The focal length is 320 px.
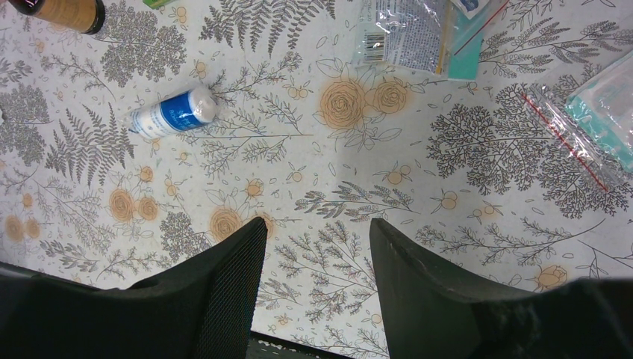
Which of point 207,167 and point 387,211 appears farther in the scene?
point 207,167

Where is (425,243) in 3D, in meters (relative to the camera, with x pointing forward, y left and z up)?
(0.271, -0.089, -0.050)

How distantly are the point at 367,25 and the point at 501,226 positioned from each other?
18.8 centimetres

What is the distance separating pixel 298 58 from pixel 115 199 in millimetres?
277

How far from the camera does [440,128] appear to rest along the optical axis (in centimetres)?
25.7

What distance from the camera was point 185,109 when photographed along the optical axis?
0.975ft

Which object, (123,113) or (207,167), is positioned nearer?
(207,167)

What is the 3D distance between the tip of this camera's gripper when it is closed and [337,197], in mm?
144

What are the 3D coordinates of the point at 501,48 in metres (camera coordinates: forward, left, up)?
(0.237, -0.135, 0.100)

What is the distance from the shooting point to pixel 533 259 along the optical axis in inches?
9.68

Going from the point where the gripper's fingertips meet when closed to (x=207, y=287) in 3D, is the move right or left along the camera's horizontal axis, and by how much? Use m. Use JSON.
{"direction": "left", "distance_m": 0.025}

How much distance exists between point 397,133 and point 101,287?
0.410m

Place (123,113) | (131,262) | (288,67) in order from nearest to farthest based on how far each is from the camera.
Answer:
(288,67), (123,113), (131,262)

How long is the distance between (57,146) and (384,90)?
412mm

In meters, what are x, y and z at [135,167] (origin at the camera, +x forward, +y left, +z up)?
(0.367, 0.211, 0.019)

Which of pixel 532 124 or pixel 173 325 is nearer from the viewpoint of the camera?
pixel 173 325

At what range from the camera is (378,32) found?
0.248 m

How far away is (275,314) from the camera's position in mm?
328

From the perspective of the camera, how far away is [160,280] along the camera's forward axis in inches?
3.06

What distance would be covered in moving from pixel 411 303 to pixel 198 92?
0.279 metres

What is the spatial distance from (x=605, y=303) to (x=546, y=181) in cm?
24.8

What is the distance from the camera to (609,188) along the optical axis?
0.738 feet

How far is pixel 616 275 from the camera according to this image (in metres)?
0.229

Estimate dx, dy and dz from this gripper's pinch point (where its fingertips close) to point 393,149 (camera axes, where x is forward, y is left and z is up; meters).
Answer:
(0.122, -0.063, 0.046)

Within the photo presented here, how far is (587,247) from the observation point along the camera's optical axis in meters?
0.233

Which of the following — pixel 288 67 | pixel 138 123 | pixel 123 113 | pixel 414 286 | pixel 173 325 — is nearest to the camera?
pixel 173 325

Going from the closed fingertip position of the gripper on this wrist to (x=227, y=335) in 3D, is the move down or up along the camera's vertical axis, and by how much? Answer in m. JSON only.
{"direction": "down", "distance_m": 0.024}
